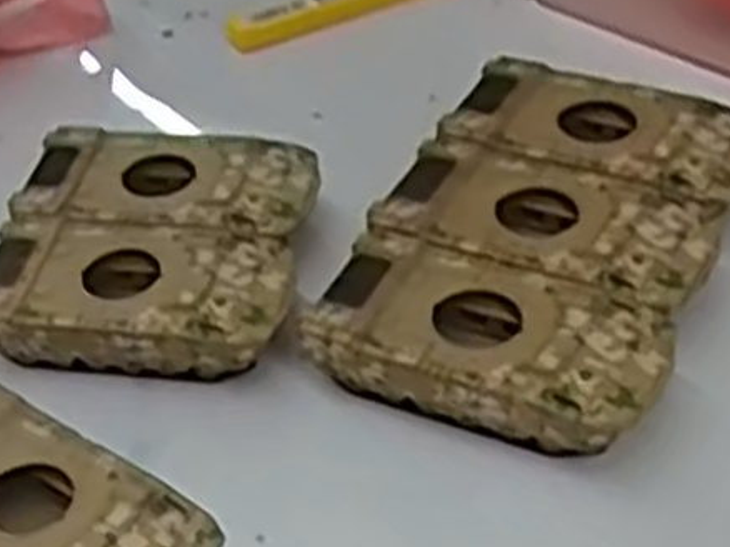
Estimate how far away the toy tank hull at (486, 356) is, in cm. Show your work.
Opposite edges: (325, 293), (658, 397)
Real size ≈ 9.9 cm
Apparent size = √((658 − 325)² + (397 − 293)²) = 349 px
Focal length ≈ 1330 px
Depth = focal length × real size ÷ apparent size = 1330 × 9.9 ÷ 349 = 37.7 cm
